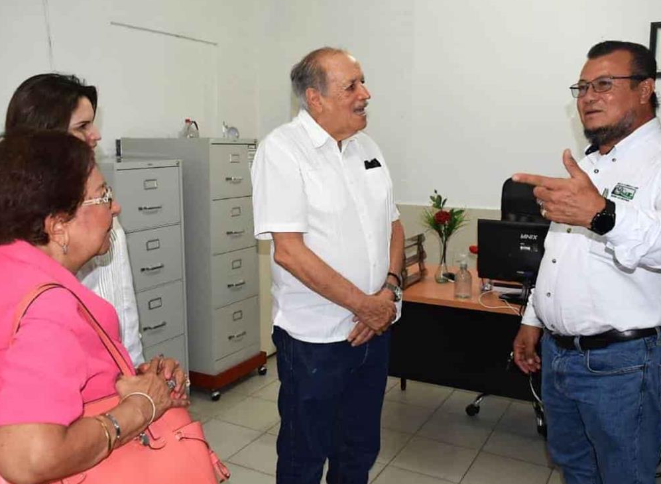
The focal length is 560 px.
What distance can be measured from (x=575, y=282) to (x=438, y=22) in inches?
116

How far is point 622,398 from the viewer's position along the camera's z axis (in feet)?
5.57

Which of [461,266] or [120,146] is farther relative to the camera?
[120,146]

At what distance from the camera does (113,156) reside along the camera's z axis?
3.62m

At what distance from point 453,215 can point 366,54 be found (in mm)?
1677

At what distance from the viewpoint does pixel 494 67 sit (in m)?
4.04

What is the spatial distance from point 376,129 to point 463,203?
92 cm

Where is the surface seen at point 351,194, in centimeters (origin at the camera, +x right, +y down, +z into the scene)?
(7, -16, 194)

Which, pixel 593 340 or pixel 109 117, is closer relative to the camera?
pixel 593 340

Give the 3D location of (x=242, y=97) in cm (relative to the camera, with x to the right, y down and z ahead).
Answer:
(-73, -120, 466)

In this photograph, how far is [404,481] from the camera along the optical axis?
2.79 meters

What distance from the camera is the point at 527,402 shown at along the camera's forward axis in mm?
3521

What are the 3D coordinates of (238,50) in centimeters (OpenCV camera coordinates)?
(-75, -157, 457)

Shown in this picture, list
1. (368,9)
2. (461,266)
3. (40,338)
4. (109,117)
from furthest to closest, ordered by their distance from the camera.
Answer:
(368,9) → (109,117) → (461,266) → (40,338)

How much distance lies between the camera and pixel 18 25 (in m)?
3.03

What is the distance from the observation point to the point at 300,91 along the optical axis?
2.02 m

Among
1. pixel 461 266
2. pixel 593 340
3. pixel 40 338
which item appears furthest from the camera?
pixel 461 266

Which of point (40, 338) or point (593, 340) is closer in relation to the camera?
point (40, 338)

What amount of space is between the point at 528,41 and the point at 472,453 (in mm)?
2774

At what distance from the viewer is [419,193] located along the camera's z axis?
441 cm

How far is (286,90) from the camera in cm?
474

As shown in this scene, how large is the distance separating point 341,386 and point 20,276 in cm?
115

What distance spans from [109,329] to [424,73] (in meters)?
3.60
